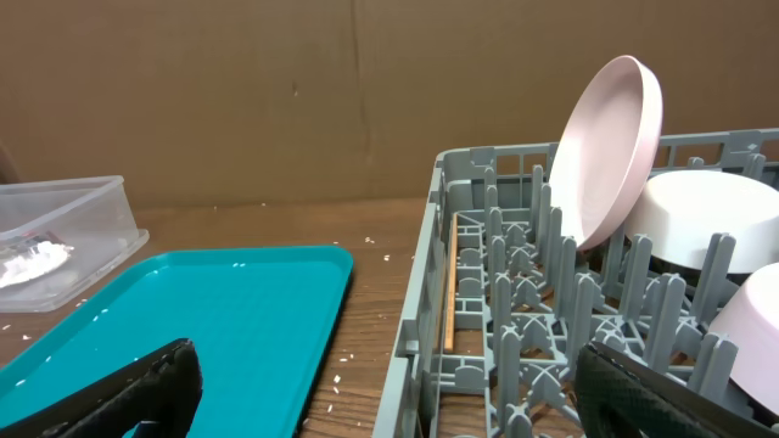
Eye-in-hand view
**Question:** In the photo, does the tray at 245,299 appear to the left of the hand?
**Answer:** Yes

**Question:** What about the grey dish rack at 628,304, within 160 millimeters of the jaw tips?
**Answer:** No

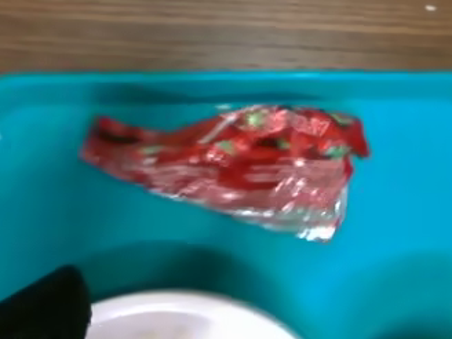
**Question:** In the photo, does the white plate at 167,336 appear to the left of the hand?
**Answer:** Yes

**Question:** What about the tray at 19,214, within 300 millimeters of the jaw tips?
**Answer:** Yes

